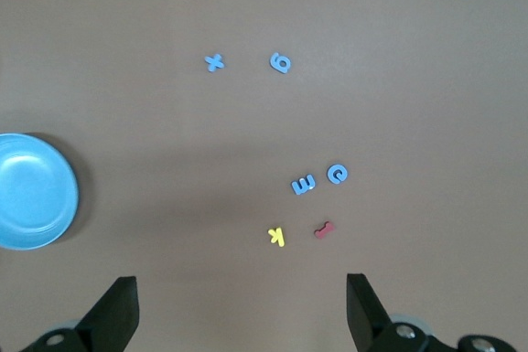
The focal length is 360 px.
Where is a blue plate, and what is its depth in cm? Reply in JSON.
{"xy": [24, 189], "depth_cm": 59.6}
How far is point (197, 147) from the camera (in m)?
0.593
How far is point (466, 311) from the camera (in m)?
0.632
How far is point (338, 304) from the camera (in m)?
0.633
